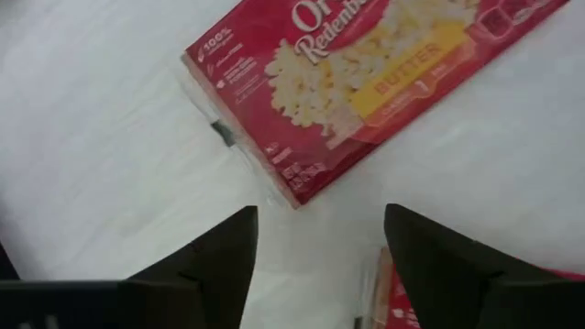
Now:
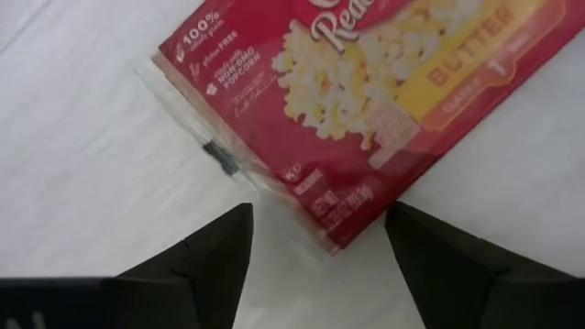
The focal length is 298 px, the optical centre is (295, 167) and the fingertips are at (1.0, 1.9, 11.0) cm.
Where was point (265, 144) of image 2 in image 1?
[255, 126]
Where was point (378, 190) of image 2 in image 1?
[329, 165]
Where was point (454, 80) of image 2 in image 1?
[392, 91]
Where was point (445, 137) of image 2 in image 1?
[381, 131]
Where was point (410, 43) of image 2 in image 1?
[364, 63]
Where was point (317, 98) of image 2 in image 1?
[294, 96]
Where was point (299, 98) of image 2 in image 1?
[282, 95]
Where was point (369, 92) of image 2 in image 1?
[332, 95]
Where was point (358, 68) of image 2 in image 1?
[325, 77]
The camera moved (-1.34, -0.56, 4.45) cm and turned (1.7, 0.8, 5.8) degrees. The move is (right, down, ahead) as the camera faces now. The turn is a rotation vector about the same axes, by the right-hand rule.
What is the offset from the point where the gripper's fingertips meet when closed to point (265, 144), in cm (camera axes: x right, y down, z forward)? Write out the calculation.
In image 1: (255, 126)
Lens distortion: small
With the camera's turn undone = (255, 126) rotated by (-1.7, -0.8, -5.8) degrees = (247, 139)
Disparity in x = 247 - 265 = -18 px
Pixels from centre = 247 - 295 = -48 px
Depth = (focal length · move right - pixels from centre · move ahead) / disparity = (298 · (-1.34) - (-48) · 4.45) / (-18) = (-399.32 - (-213.6)) / (-18) = -185.72 / (-18) = 10.3 cm
Right of the camera = (x - centre x) · depth / focal length = (265 - 295) · 10.3 / 298 = -1.0 cm
Down from the camera = (y - centre y) · depth / focal length = (144 - 167) · 10.3 / 298 = -0.8 cm
From the fingertips = (right, down, depth) - fingertips = (-1.0, -0.8, 10.3) - (1.0, 1.9, 11.0) = (-2.0, -2.7, -0.7) cm
Between the fingers? no
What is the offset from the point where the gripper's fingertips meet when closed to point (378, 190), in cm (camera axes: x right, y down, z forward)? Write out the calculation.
In image 1: (329, 165)
Lens distortion: small
With the camera's turn undone = (329, 165) rotated by (-1.7, -0.8, -5.8) degrees = (325, 171)
Disparity in x = 325 - 378 = -53 px
Pixels from centre = 325 - 295 = 30 px
Depth = (focal length · move right - pixels from centre · move ahead) / disparity = (298 · (-1.34) - 30 · 4.45) / (-53) = (-399.32 - 133.5) / (-53) = -532.82 / (-53) = 10.1 cm
Right of the camera = (x - centre x) · depth / focal length = (378 - 295) · 10.1 / 298 = 2.8 cm
Down from the camera = (y - centre y) · depth / focal length = (190 - 167) · 10.1 / 298 = 0.8 cm
From the fingertips = (right, down, depth) - fingertips = (2.8, 0.8, 10.1) - (1.0, 1.9, 11.0) = (1.8, -1.1, -0.9) cm
Between the fingers? maybe
